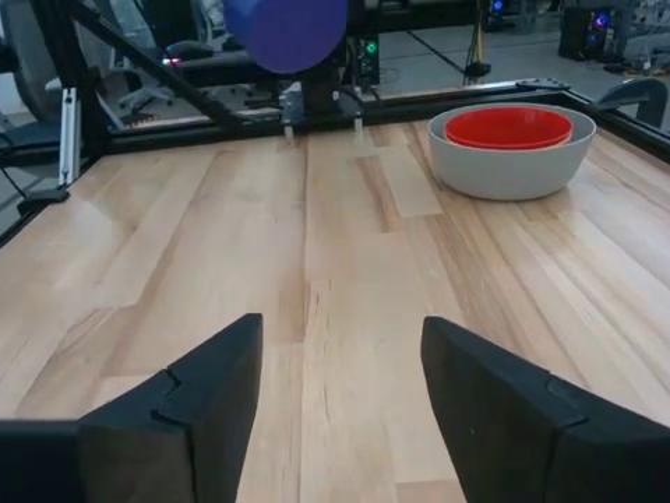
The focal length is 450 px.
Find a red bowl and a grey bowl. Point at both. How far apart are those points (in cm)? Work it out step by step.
Red bowl: pixel (503, 127), depth ≈ 50.4 cm
Grey bowl: pixel (503, 175), depth ≈ 42.6 cm
Difference in the image plane ≈ 7.5 cm
Depth difference = 50.4 - 42.6 = 7.8 cm
Distance = √(difference in the image plane² + depth difference²) = √(7.5² + 7.8²) = 10.8 cm
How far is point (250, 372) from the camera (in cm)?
9.0
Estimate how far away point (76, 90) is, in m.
0.664
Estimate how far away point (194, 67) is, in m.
1.064
